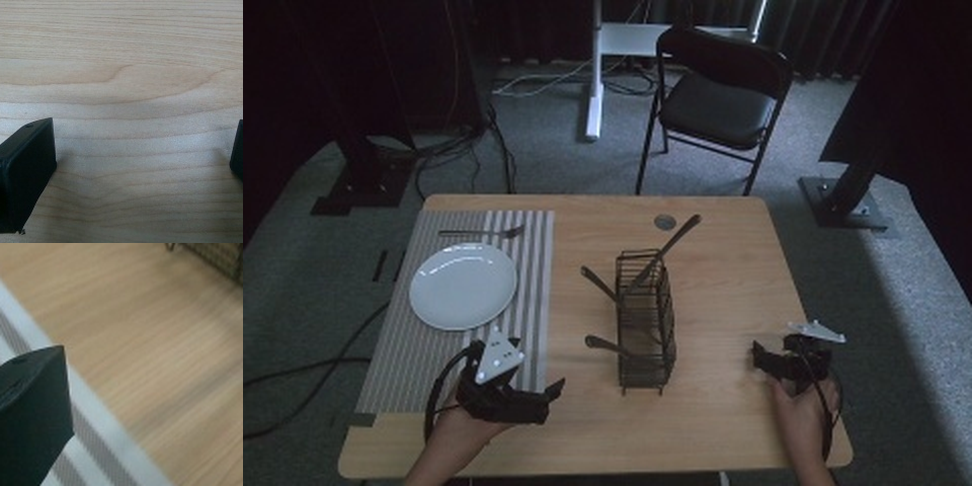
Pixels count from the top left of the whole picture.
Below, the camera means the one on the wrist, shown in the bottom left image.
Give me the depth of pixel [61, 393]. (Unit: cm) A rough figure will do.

9 cm

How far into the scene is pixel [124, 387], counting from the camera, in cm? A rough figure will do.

27 cm

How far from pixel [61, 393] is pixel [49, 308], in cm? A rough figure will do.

24 cm

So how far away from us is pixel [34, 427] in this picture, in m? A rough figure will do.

0.08 m

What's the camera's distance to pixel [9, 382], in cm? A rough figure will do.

8 cm

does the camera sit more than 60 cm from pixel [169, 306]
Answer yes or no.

no

